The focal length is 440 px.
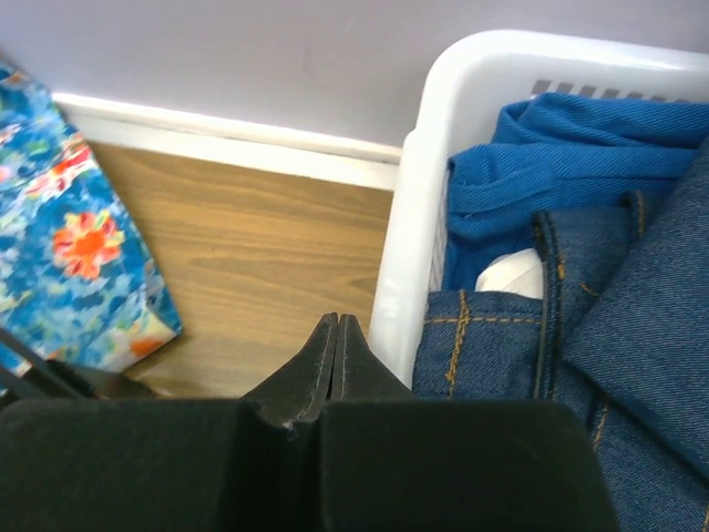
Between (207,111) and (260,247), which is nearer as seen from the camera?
(260,247)

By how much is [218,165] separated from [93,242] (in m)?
0.09

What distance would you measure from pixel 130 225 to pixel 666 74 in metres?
0.28

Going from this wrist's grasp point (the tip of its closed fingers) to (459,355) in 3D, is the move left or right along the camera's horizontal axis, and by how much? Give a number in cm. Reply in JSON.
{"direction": "right", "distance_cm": 3.9}

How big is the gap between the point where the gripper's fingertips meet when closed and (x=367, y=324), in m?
0.10

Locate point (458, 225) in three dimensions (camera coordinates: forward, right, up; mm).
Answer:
(187, 43, 18)

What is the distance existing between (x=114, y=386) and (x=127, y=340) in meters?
0.03

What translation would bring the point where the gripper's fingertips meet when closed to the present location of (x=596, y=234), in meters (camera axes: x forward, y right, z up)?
(0.009, 0.094, 0.032)

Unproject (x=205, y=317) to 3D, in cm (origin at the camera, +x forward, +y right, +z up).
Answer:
(25.4, -8.9, -2.9)

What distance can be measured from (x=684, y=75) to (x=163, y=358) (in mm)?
283

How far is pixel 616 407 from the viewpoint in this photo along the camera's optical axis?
0.13 meters

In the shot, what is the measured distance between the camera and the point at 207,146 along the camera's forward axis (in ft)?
0.97

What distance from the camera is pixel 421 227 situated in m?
0.15

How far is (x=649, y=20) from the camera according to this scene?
7.24 inches

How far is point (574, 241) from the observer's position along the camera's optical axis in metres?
0.16

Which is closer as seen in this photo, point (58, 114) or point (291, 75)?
point (291, 75)

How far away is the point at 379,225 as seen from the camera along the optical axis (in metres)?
0.27

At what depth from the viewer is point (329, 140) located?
0.964ft

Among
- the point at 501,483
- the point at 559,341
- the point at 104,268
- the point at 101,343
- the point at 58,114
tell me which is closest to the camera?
the point at 501,483

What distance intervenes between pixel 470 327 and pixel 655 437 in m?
0.06

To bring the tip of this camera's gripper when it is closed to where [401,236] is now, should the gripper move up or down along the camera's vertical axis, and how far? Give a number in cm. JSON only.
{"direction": "up", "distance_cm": 3.0}

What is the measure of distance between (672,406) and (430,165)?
0.10 meters

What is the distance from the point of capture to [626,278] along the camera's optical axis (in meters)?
0.13

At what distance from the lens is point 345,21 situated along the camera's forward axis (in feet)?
0.70

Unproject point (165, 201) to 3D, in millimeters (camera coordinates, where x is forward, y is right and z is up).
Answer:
(279, -124, 43)

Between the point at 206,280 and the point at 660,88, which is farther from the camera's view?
the point at 206,280

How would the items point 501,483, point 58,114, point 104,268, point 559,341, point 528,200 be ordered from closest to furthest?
1. point 501,483
2. point 559,341
3. point 528,200
4. point 104,268
5. point 58,114
